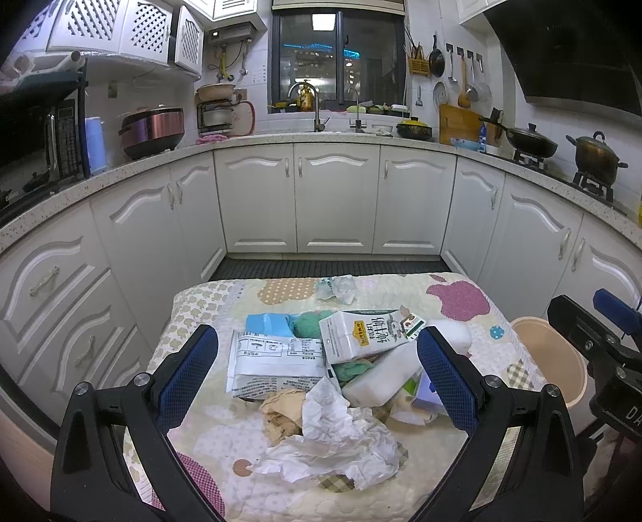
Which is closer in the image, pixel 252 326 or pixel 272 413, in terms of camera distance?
pixel 272 413

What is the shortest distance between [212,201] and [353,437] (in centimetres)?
134.5

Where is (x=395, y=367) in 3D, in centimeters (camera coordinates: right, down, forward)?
(8.0, 10.8, 23.1)

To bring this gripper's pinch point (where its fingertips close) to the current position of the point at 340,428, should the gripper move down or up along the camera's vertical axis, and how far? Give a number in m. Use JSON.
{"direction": "down", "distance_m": 0.119}

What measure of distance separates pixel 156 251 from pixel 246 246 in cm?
74.4

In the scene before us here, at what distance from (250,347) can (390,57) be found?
2182mm

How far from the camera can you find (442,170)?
122.3 cm

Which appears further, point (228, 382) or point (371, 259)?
point (371, 259)

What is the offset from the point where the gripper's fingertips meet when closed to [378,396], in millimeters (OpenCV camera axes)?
(58, 93, 76)

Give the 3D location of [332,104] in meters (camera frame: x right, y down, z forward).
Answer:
(0.113, -1.227, 1.635)

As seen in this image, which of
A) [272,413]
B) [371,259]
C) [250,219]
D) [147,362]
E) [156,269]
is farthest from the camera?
[371,259]

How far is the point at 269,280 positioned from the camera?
469 mm

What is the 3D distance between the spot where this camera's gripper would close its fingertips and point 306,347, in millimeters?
135

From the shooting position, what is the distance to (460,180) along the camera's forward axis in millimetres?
1175

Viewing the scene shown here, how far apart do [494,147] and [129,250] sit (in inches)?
74.49

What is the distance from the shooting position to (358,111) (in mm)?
1541

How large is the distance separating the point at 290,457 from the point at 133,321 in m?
0.727

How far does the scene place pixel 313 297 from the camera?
0.426 metres

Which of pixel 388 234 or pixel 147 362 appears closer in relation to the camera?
pixel 147 362

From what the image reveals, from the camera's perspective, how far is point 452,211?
130.0cm

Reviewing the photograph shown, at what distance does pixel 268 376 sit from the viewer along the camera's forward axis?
0.234 meters

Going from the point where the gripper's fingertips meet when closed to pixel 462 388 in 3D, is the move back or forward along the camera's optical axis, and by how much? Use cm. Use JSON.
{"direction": "back", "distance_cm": 6.4}

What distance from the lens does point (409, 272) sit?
56.37 inches

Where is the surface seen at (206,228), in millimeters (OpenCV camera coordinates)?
(-592, -183, 1218)

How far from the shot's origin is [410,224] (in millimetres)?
1409

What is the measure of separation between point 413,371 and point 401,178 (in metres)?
1.240

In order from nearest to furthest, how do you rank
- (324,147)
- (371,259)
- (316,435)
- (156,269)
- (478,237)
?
(316,435) → (156,269) → (478,237) → (324,147) → (371,259)
